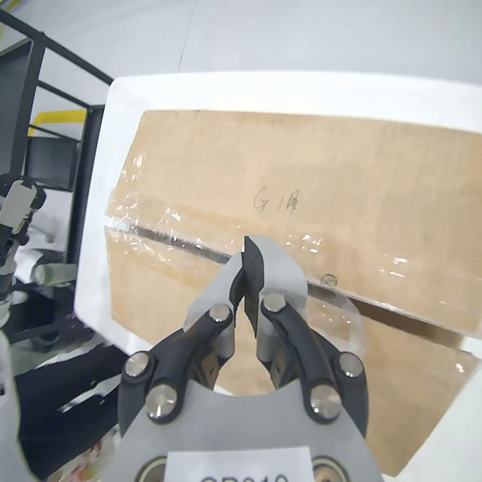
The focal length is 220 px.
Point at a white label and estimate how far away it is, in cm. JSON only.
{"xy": [275, 464], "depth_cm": 5.2}
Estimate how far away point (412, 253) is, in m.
0.125
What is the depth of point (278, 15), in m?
0.921
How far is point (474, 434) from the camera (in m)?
0.258
